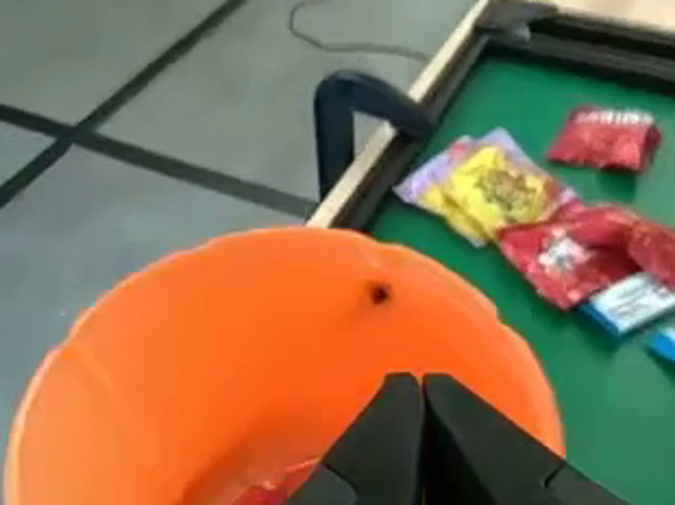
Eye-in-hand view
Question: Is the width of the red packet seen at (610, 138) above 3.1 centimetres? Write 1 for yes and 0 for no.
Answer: 1

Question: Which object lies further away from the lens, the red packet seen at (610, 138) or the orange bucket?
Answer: The red packet.

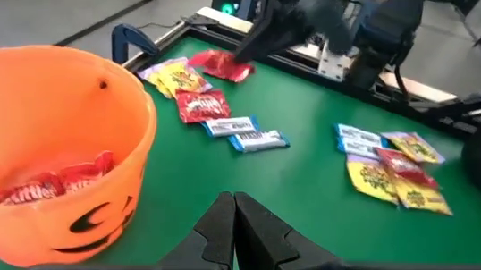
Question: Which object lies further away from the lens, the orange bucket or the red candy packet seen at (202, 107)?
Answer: The red candy packet.

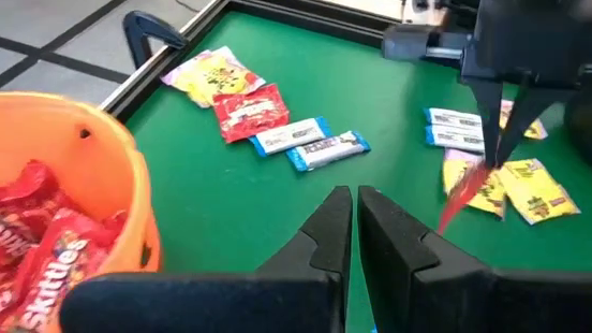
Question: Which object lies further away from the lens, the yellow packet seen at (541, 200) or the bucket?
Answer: The yellow packet.

